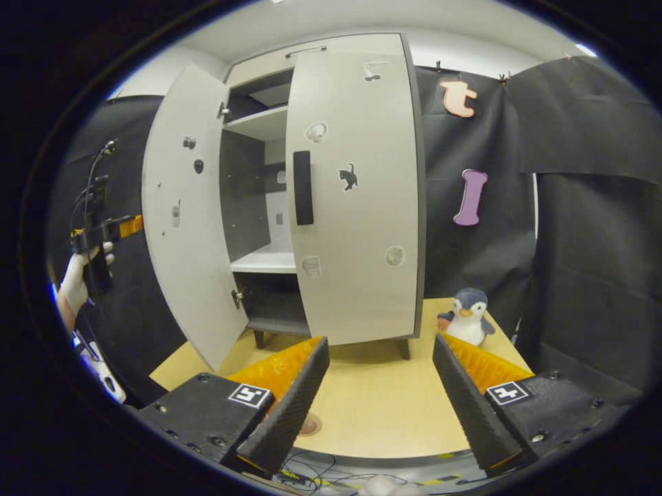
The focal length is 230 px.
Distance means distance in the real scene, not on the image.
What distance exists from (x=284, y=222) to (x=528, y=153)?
1021 millimetres

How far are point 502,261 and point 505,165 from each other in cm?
50.2

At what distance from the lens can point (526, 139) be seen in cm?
52.8

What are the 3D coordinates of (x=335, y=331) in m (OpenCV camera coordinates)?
(0.004, 0.217, 0.479)

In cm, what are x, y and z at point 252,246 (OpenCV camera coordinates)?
(-24.8, -0.5, 66.4)

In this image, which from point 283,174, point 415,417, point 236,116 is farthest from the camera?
point 283,174

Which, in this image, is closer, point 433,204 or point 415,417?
point 415,417

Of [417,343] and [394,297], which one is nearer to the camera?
[394,297]

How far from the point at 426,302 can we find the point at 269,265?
670mm

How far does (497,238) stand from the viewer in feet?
2.508

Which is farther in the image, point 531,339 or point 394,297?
point 531,339

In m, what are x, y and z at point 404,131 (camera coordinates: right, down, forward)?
(0.125, -0.252, 0.343)

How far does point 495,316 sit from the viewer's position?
0.842 m

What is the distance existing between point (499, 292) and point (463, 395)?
106.5 centimetres

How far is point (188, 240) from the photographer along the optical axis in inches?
16.19

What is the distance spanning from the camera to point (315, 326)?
0.480 metres

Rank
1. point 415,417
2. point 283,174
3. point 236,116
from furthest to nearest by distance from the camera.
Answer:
1. point 283,174
2. point 236,116
3. point 415,417

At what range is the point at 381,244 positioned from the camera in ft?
1.343

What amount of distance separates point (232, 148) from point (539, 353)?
1.444 metres

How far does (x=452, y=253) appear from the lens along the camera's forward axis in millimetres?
852

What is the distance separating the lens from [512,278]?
76.7 centimetres

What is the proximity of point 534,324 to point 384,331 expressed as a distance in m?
0.782

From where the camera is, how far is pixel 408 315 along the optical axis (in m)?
0.452
